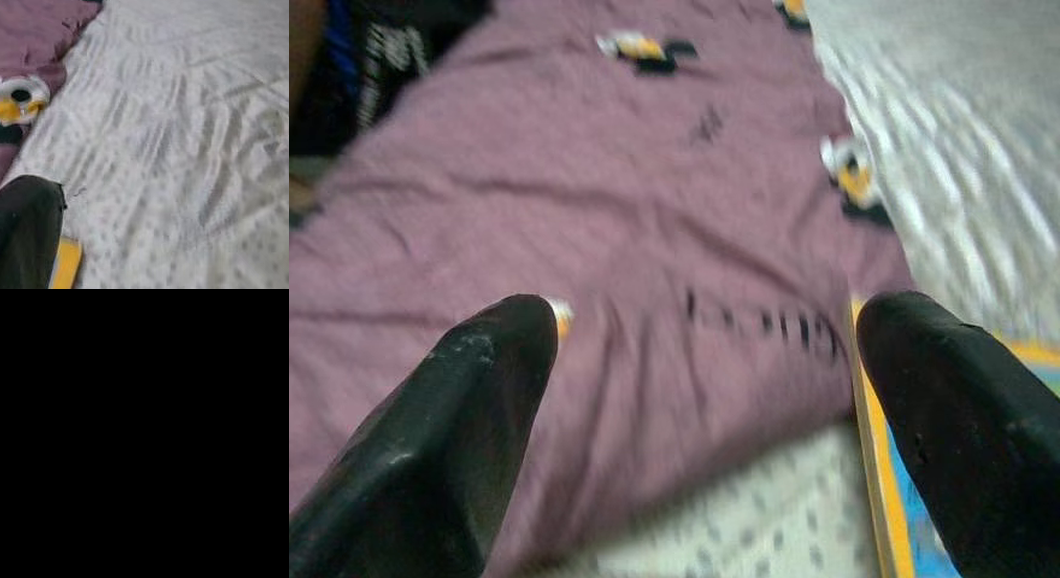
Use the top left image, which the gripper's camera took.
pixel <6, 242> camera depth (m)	0.069
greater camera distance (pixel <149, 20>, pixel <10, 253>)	pixel <149, 20>
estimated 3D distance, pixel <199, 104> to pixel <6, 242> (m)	0.521
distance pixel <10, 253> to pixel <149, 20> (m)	0.767
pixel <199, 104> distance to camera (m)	0.577
